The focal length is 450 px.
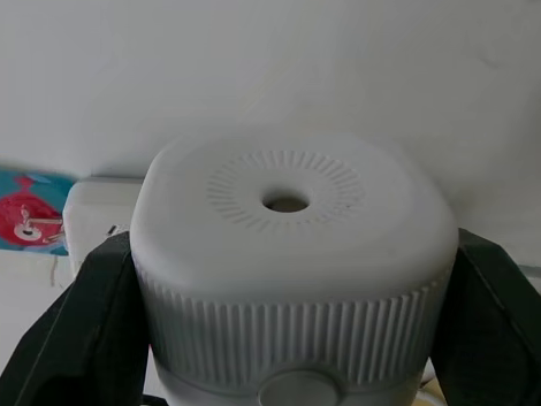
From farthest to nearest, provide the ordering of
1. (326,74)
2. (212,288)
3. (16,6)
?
(326,74) > (16,6) > (212,288)

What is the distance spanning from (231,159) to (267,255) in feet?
0.101

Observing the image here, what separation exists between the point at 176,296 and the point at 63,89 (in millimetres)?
194

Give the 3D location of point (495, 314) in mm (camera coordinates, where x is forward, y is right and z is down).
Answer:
(69, 34, 17)

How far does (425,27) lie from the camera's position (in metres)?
0.217

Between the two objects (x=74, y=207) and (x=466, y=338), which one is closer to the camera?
(x=466, y=338)

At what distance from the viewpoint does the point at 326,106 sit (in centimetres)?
24.6

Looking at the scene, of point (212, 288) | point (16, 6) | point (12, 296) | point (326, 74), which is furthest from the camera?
point (12, 296)

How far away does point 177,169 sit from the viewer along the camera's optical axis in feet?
0.291

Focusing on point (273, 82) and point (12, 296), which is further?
point (12, 296)

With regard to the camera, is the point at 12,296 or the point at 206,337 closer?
the point at 206,337

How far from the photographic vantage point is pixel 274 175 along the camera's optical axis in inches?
3.52

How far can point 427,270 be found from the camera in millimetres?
70

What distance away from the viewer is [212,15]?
0.203 metres

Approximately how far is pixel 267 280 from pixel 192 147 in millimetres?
41

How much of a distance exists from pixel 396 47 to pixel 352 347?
189mm

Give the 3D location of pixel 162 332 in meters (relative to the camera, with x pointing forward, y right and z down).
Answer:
(0.074, -0.018, 0.022)

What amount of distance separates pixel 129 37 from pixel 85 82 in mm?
35

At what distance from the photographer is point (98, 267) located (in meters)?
0.074

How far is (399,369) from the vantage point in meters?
0.077

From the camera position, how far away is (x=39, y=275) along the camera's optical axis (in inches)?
12.99

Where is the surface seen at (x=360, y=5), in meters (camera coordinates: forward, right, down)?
(0.207, 0.042, -0.092)

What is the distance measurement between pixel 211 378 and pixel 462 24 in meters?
0.211
